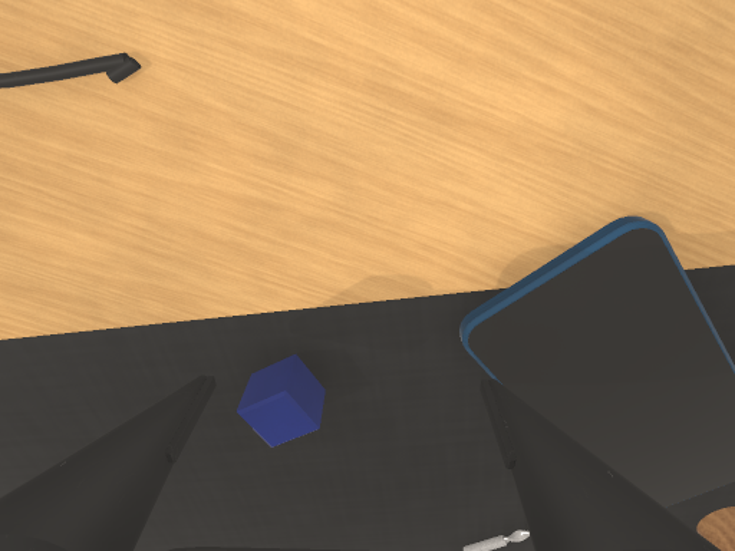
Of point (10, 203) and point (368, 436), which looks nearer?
point (10, 203)

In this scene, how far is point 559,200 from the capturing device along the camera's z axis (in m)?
0.128

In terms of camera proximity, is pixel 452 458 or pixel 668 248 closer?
pixel 668 248

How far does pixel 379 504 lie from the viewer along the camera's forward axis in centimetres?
20.9

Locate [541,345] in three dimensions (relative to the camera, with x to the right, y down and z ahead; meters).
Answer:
(0.067, 0.027, 0.146)

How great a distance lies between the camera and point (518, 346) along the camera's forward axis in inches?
5.76

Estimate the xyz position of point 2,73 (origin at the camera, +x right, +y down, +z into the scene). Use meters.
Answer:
(-0.106, -0.059, 0.110)

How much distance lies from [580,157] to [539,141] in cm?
1.5

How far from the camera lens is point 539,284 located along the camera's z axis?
134 millimetres

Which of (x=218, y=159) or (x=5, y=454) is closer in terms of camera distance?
(x=218, y=159)

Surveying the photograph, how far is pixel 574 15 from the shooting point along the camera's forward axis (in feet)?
0.340

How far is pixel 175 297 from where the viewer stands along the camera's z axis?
0.148 m

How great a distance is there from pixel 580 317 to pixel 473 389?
55mm

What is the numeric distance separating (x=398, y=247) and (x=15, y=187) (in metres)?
0.133

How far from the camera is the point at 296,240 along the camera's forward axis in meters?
0.136

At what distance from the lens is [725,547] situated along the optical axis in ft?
0.646

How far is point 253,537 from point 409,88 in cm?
25.4
